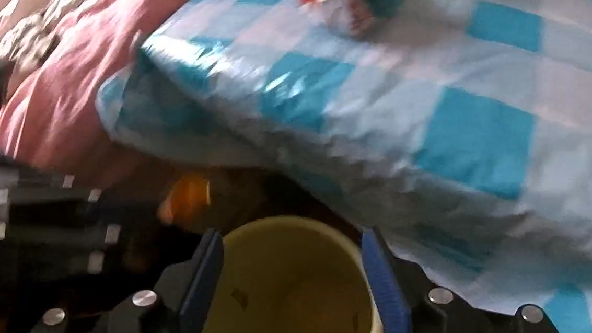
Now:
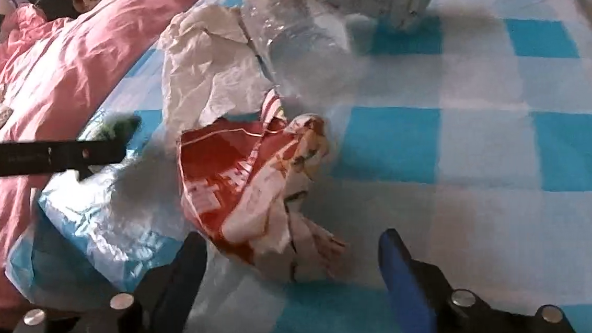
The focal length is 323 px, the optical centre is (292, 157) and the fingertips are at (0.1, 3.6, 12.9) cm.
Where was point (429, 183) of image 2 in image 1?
[535, 53]
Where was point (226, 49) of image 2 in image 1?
out of view
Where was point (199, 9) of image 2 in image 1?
out of view
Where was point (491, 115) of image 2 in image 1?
[578, 31]
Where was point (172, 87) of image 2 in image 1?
out of view
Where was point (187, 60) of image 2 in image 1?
out of view
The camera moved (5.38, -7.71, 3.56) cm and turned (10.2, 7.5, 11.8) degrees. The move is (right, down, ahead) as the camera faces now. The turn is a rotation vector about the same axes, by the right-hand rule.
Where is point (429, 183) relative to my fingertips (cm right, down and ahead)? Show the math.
Same point in image 1: (535, 53)
Lens distortion: too large to triangulate
Depth ≈ 14.8 cm
Right of the camera ≈ 6.7 cm
Down from the camera ≈ 1.3 cm
From the fingertips = (right, down, depth) − fingertips = (6.7, 1.3, 14.8) − (0.1, 3.6, 12.9) = (6.6, -2.3, 1.9) cm
If I closed now, would that point be between the fingertips? no
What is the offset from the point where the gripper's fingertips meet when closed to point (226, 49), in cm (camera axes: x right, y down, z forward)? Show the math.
Same point in image 1: out of view, so can't triangulate
Depth ≈ 25.7 cm
Right of the camera ≈ -5.6 cm
Down from the camera ≈ -9.0 cm
From the fingertips = (right, down, depth) − fingertips = (-5.6, -9.0, 25.7) − (0.1, 3.6, 12.9) = (-5.7, -12.6, 12.8) cm
If I closed now, would that point be between the fingertips? no
